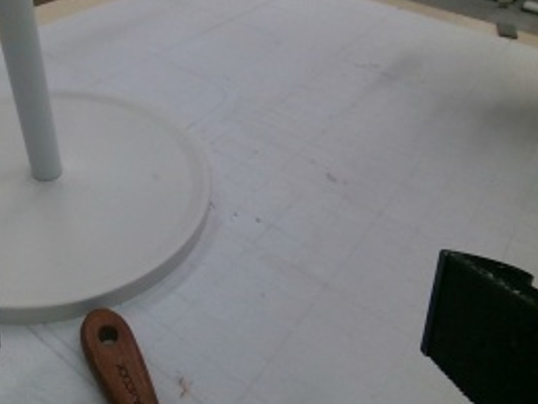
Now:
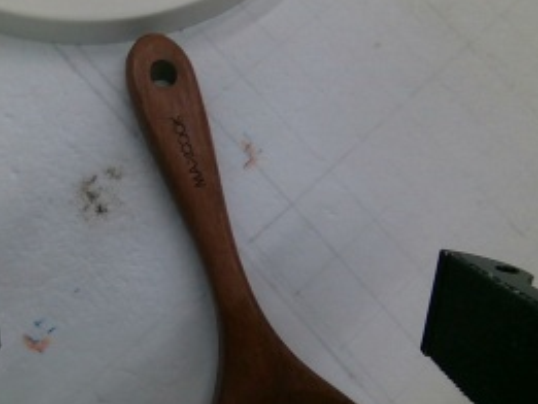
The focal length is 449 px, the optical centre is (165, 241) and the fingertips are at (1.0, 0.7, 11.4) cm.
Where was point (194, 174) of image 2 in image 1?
out of view
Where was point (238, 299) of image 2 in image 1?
out of view
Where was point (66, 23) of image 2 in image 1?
[34, 309]
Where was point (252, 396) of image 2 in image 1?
out of view
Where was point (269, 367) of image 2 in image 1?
out of view
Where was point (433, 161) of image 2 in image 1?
[327, 369]
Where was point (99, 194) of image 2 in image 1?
out of view
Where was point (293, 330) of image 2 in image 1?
out of view
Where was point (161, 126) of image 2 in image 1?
[109, 373]
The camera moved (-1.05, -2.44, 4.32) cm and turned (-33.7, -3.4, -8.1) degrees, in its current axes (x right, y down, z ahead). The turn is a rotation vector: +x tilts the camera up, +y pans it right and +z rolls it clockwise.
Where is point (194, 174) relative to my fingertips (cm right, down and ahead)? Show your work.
Match in image 1: out of view, so can't triangulate
Depth ≈ 14.3 cm
Right of the camera = (x - centre x) * depth / focal length = (194 - 165) * 14.3 / 449 = 0.9 cm
Down from the camera = (y - centre y) * depth / focal length = (174 - 241) * 14.3 / 449 = -2.1 cm
From the fingertips = (right, down, depth) - fingertips = (0.9, -2.1, 14.3) - (1.0, 0.7, 11.4) = (-0.1, -2.8, 2.9) cm
Between the fingers? no
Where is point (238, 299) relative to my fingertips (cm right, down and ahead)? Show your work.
Match in image 1: out of view, so can't triangulate
Depth ≈ 13.8 cm
Right of the camera = (x - centre x) * depth / focal length = (238 - 165) * 13.8 / 449 = 2.2 cm
Down from the camera = (y - centre y) * depth / focal length = (299 - 241) * 13.8 / 449 = 1.8 cm
From the fingertips = (right, down, depth) - fingertips = (2.2, 1.8, 13.8) - (1.0, 0.7, 11.4) = (1.2, 1.1, 2.4) cm
Between the fingers? no
